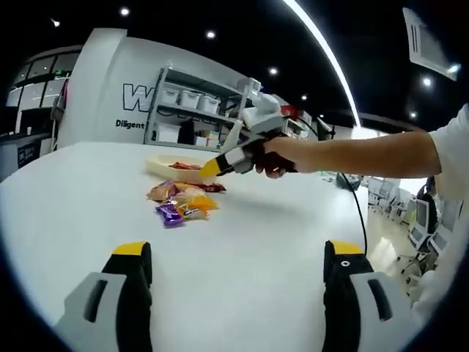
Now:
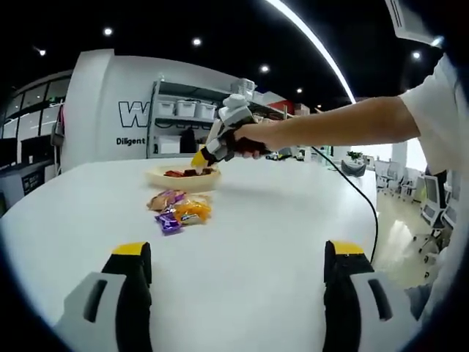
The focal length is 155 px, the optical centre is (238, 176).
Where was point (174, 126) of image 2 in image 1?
[175, 115]
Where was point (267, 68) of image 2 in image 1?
[275, 71]
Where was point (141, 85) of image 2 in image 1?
[148, 70]
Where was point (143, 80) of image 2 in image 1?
[151, 65]
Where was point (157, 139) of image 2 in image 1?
[156, 126]
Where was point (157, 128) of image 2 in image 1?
[158, 115]
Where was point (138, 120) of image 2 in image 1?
[140, 105]
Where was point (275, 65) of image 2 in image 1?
[283, 69]
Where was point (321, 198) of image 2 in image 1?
[315, 207]
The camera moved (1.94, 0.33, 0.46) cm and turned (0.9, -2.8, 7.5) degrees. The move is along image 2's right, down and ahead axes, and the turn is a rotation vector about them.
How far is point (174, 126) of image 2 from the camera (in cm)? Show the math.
In image 1: (175, 115)
Lens distortion: too large to triangulate
Depth by eye ≈ 256.3 cm
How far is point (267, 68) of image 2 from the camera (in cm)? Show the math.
In image 1: (275, 71)
Lens distortion: too large to triangulate
Depth by eye ≈ 314.0 cm
